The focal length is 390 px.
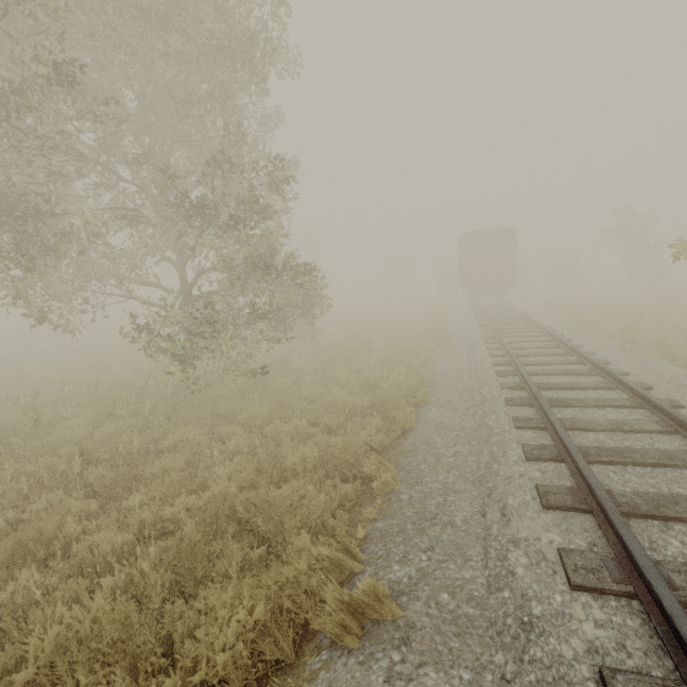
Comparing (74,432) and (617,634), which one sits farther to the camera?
(74,432)

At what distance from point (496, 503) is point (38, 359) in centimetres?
2423

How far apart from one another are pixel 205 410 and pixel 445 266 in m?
32.1

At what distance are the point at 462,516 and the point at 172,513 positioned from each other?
3.43 m

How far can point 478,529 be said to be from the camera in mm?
3826

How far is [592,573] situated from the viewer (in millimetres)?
2908

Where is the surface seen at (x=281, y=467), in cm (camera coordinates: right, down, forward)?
(-92, 182, 568)

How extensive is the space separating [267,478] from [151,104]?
10.8 m

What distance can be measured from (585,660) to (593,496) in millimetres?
1814

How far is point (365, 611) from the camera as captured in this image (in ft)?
9.63

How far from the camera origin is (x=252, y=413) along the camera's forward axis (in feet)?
26.0

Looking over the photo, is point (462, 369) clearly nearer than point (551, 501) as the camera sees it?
No

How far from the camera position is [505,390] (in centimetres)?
772

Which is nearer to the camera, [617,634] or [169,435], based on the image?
[617,634]

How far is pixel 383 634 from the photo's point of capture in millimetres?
2759

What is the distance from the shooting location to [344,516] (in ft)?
16.2

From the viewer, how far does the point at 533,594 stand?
112 inches

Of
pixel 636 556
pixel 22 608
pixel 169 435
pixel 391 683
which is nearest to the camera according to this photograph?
pixel 391 683

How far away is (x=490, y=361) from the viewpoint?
1021 centimetres

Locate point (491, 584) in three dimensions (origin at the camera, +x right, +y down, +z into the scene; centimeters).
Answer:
(118, 193, 310)

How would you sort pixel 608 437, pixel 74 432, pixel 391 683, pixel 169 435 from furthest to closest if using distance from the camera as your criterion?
1. pixel 74 432
2. pixel 169 435
3. pixel 608 437
4. pixel 391 683

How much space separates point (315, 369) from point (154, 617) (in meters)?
9.12

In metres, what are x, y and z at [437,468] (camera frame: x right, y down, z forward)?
(1.23, 1.65, 5.12)
